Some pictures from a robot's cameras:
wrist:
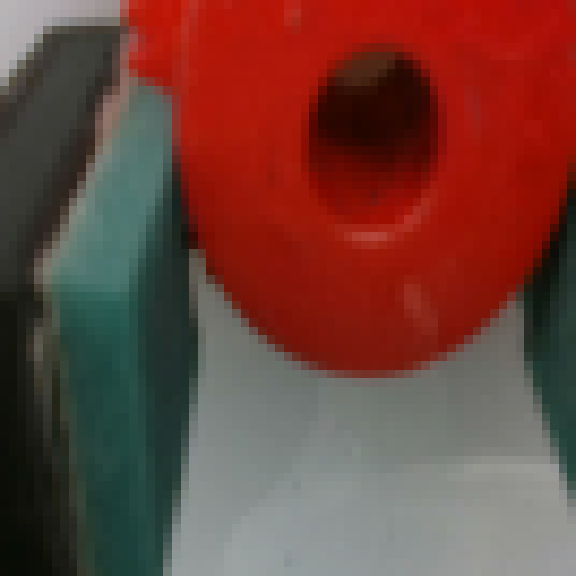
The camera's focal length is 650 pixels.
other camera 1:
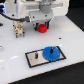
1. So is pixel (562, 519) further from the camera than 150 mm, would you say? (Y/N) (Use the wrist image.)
Y
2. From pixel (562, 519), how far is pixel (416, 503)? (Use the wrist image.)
64 mm
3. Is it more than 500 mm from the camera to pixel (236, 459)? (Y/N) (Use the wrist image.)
N
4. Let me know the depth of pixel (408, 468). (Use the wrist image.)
226 mm
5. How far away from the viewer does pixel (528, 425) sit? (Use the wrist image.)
226 mm
